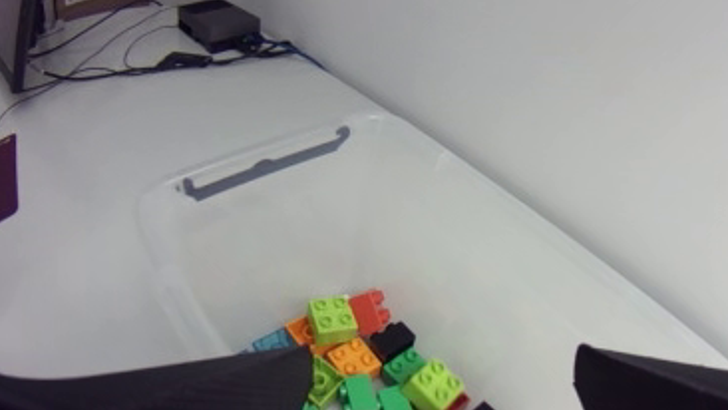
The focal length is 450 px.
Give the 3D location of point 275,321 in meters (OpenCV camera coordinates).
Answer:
(-0.072, 0.090, 0.346)

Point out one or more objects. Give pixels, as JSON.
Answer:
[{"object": "clear plastic container", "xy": [261, 164]}]

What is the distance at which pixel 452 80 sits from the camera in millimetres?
595

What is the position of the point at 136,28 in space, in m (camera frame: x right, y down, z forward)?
(-0.602, -0.452, 1.001)

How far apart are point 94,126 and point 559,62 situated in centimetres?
67.3

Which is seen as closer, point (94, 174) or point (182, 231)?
point (182, 231)

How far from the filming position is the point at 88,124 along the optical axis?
63.2 centimetres

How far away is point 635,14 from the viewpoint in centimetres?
36.1

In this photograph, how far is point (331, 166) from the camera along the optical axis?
315 millimetres

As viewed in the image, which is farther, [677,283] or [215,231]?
[677,283]

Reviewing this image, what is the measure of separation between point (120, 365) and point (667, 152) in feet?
1.82

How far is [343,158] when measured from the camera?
0.32 m

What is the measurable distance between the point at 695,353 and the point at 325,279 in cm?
39.0

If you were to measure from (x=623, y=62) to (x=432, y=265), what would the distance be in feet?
0.98

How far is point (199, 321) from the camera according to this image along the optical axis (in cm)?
17.3

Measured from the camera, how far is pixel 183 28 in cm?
96.0

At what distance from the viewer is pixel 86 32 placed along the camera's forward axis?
3.292ft

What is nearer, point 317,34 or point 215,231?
point 215,231
